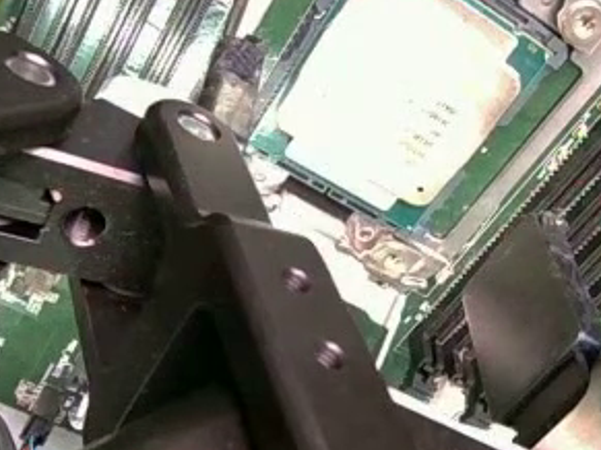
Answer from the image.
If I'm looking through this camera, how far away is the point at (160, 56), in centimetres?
18.5cm or so.
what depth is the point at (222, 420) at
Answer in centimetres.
Depth: 7.6cm.
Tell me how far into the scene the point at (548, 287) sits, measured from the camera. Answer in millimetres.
Its depth is about 139mm.
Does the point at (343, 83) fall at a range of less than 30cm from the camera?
yes
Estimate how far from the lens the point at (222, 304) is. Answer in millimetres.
Maybe 90mm.
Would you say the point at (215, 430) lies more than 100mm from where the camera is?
no
